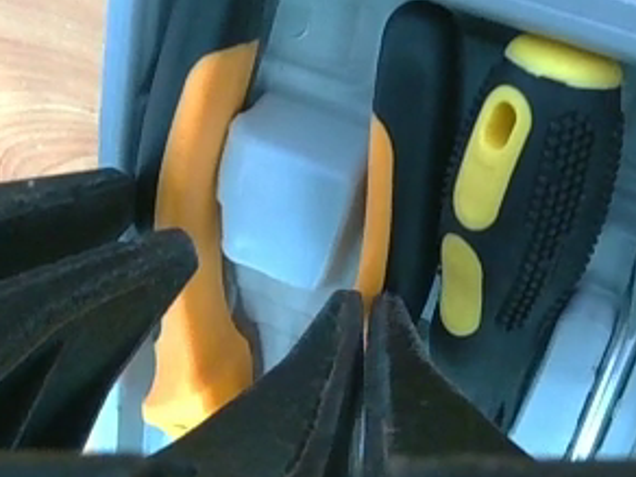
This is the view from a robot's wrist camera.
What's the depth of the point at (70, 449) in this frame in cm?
roughly 14.9 cm
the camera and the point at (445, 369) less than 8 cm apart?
no
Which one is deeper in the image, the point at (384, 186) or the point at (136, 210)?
the point at (136, 210)
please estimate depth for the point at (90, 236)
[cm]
roughly 15.9 cm
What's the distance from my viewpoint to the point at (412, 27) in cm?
roughly 13.1 cm
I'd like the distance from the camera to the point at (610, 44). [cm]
roughly 11.3 cm
